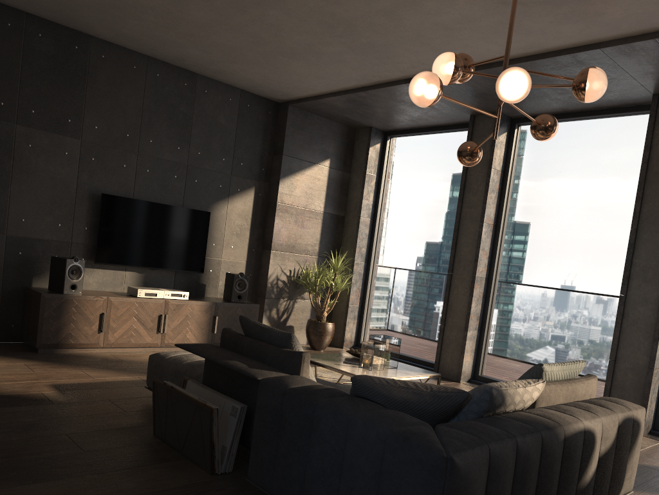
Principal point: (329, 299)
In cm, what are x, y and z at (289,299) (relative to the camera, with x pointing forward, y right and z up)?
(746, -53, 0)

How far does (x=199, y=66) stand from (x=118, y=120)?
41.8 inches

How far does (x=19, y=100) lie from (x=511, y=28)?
4.33 m

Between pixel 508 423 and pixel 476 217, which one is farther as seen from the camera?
pixel 476 217

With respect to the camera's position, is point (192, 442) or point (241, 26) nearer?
point (192, 442)

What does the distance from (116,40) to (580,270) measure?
17.0ft

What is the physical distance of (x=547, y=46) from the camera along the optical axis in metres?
4.46

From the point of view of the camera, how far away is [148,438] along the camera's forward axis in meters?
3.35

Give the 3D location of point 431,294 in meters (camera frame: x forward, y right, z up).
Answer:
(7.10, 1.27, 0.07)

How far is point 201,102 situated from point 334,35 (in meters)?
2.24

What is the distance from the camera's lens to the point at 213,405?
2932 millimetres

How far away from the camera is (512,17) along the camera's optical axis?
3490mm

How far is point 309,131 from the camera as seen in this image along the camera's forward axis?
730 centimetres

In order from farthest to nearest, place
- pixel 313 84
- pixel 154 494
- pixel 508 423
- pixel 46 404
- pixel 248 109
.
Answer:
pixel 248 109, pixel 313 84, pixel 46 404, pixel 154 494, pixel 508 423

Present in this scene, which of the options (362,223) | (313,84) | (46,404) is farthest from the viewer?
(362,223)

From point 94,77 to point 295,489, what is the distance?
193 inches

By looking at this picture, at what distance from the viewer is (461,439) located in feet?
6.87

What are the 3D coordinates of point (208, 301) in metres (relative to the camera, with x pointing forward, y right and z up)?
(6.33, -1.34, -0.02)

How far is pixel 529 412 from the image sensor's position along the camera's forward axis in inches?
106

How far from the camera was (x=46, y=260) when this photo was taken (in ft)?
18.3

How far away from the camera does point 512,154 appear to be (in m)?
6.36

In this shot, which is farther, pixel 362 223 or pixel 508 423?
pixel 362 223

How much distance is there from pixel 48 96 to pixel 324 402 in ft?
15.2
